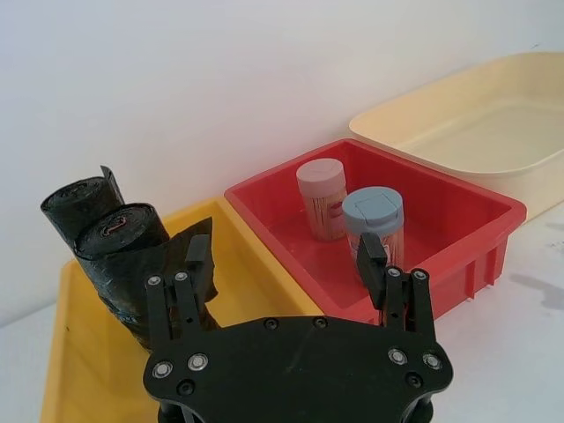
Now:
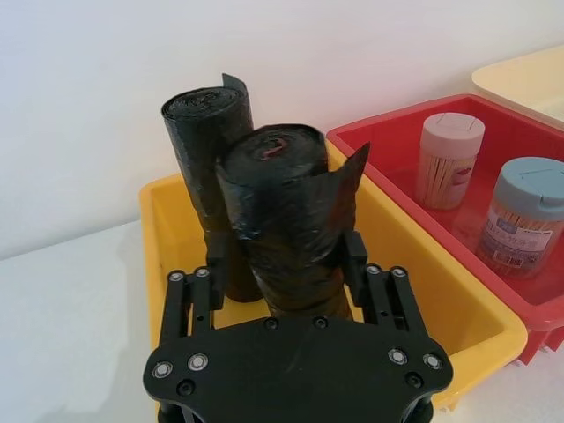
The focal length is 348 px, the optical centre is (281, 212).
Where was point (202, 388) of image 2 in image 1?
on the gripper
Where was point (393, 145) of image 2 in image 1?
[288, 192]
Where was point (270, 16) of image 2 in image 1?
[159, 106]
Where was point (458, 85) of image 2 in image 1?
[346, 130]
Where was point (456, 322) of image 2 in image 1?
hidden
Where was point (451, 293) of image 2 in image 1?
[300, 311]
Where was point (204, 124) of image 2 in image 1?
[69, 211]
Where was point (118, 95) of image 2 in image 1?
[36, 190]
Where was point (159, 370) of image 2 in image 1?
on the gripper
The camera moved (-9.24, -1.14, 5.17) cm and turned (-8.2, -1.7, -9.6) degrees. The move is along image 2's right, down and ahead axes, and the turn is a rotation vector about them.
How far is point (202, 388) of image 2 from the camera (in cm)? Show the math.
Match in image 1: it moves with the camera, so can't triangulate
Depth ≈ 9.7 cm
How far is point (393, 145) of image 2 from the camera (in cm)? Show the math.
Match in image 1: (288, 192)
Lens distortion: small
Corrected for the turn = (288, 192) rotated by (8.2, 1.7, 9.6) degrees = (306, 144)
Disparity in x = 306 - 393 = -87 px
Pixels from centre = 306 - 281 = 25 px
Depth = (focal length · move right - pixels from centre · move ahead) / disparity = (348 · (-9.24) - 25 · 5.17) / (-87) = (-3215.52 - 129.25) / (-87) = -3344.77 / (-87) = 38.4 cm
